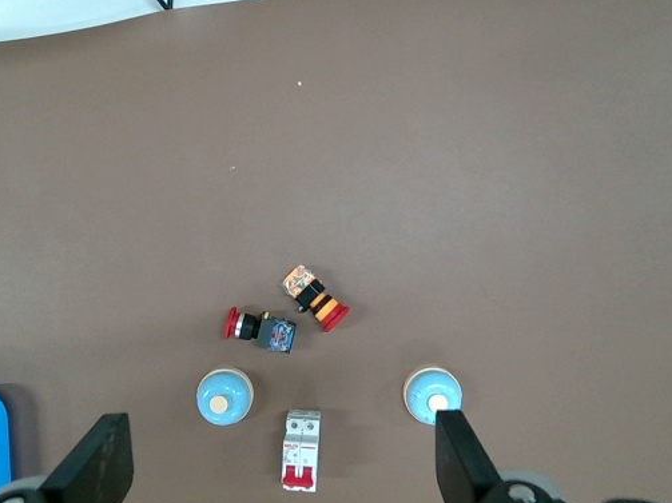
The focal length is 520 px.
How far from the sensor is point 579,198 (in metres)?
0.60

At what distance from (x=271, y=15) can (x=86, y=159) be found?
285 mm

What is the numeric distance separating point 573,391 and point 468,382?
0.392 ft

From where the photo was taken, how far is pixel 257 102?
1.997 ft

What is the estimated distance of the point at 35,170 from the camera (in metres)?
0.61

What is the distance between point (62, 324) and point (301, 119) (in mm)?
377

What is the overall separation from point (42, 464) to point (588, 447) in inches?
24.98

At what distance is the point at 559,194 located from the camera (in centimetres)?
60.3

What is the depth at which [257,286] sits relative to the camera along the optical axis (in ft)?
1.99

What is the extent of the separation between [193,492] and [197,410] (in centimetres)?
9.6

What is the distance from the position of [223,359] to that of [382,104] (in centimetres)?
35.3

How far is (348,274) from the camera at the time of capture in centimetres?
60.5

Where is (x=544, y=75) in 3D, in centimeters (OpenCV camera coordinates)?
(24.4, -20.7, 60.5)

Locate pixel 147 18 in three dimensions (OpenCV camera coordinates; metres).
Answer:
(-0.231, -0.287, 0.613)

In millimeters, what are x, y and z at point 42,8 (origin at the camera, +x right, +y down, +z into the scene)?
(-366, -303, 614)

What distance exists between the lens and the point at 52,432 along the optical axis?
60.5cm

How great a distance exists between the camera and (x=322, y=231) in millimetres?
605

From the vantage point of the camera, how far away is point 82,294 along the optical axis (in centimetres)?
60.8
